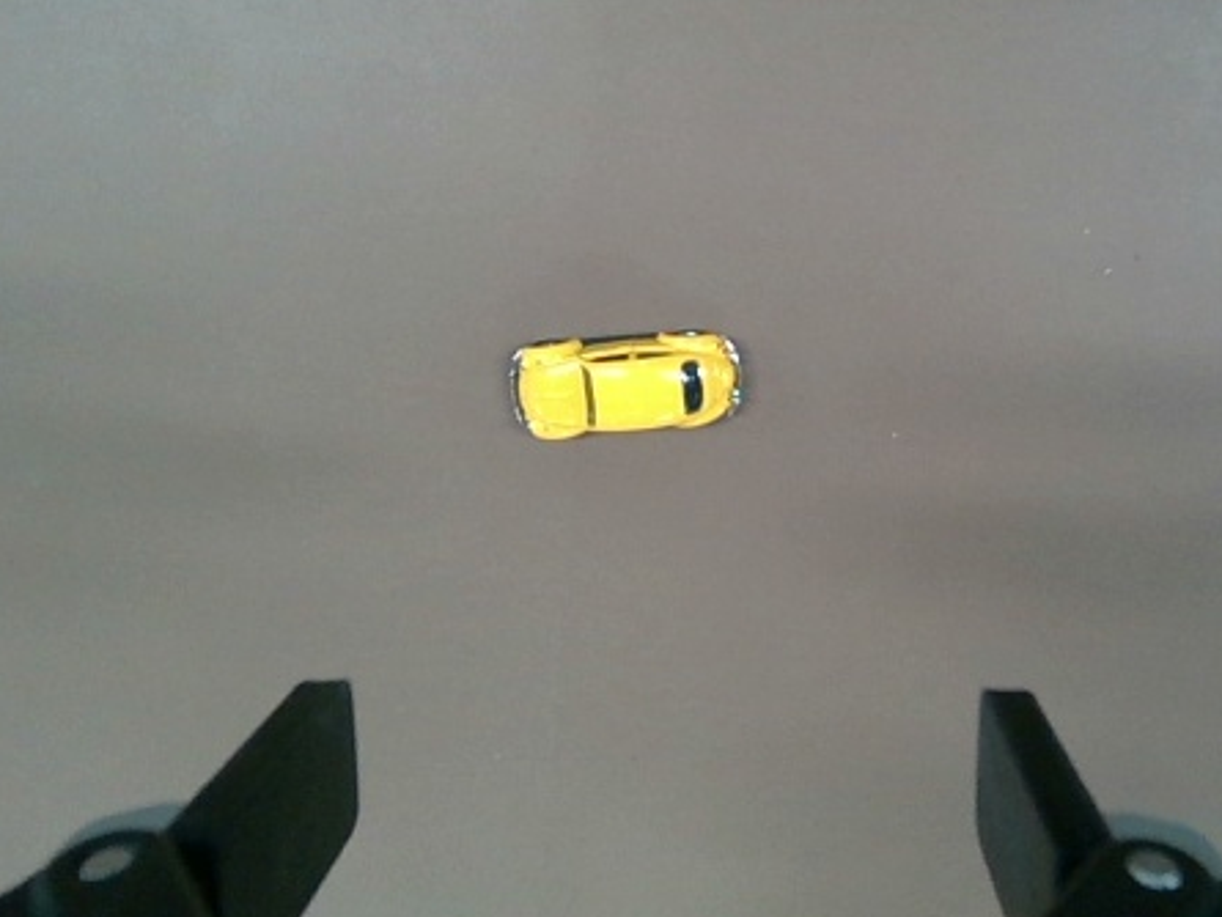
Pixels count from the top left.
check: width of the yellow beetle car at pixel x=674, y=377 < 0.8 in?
no
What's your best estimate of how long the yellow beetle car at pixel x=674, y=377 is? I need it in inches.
about 4.4 in
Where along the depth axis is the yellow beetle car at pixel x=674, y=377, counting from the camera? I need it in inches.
about 19.6 in
